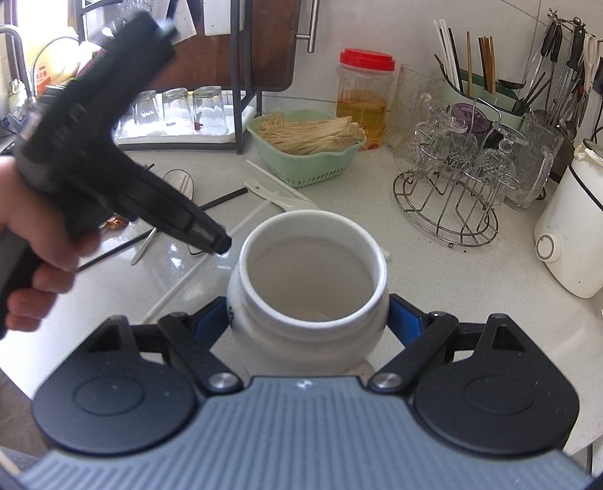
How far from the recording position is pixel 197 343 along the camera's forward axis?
0.070 m

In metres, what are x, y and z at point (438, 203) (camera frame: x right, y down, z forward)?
(0.195, -0.041, 0.376)

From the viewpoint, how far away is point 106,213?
0.434 feet

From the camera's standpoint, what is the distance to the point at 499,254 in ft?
1.037

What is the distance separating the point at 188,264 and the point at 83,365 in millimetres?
238

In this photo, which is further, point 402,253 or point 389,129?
point 389,129

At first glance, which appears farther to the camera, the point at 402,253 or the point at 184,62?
the point at 184,62

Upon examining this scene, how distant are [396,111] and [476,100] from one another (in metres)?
0.148

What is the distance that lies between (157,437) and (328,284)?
0.125 m

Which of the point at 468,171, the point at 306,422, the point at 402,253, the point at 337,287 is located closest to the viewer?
the point at 306,422

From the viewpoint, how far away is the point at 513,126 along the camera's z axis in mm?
366

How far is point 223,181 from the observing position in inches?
15.01

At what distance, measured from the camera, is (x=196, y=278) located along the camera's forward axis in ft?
0.869

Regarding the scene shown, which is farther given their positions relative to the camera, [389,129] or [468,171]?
[389,129]

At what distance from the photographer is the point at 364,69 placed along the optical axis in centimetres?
38.7

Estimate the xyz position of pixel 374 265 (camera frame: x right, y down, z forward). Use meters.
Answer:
(0.031, 0.015, 0.122)

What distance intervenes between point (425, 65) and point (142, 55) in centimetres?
51.4

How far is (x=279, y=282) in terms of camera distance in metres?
0.148

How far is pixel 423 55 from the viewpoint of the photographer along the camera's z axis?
0.416m

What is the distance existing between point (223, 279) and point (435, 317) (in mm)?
219

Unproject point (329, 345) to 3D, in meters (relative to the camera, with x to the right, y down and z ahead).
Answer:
(0.009, 0.043, 0.100)

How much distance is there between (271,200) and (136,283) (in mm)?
192

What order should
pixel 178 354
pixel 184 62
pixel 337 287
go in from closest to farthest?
1. pixel 178 354
2. pixel 337 287
3. pixel 184 62
